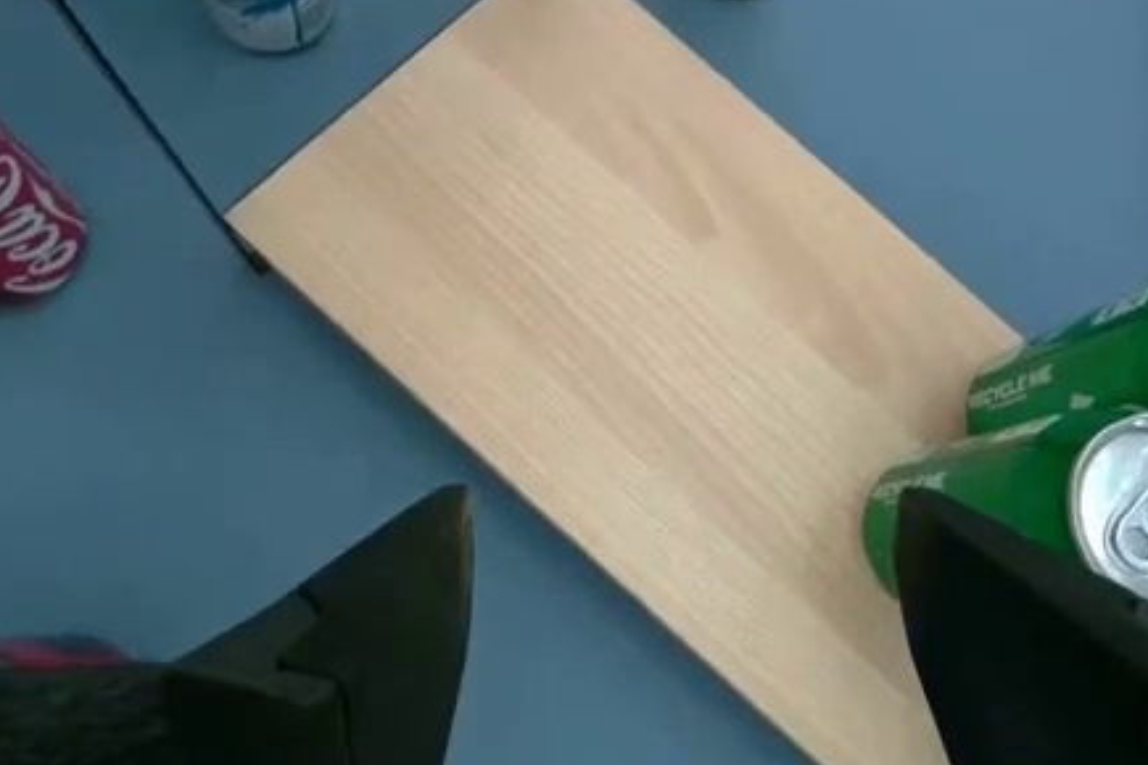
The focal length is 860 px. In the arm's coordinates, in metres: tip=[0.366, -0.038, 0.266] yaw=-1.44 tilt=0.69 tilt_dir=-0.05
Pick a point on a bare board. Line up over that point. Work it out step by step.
Bare board: at (632, 299)
Where the gripper would land: (545, 620)
Offset right in the picture ≈ 0.027 m
Offset up in the picture ≈ 0.123 m
Picture right, in the arm's axes = (cos(yaw), sin(yaw)) = (cos(-1.44), sin(-1.44)) = (0.130, -0.991)
Picture up, in the arm's axes = (-sin(yaw), cos(yaw)) = (0.991, 0.130)
Move = offset right × picture right + offset up × picture up = 0.027 × (0.130, -0.991) + 0.123 × (0.991, 0.130) = (0.125, -0.011) m
Target = tip + move = (0.366, -0.038) + (0.125, -0.011) = (0.491, -0.049) m
Length of the move = √(0.125² + (-0.011)²) = 0.125 m
Lined up before moving (within 0.02 m)? 0.125 ≥ 0.02, so no
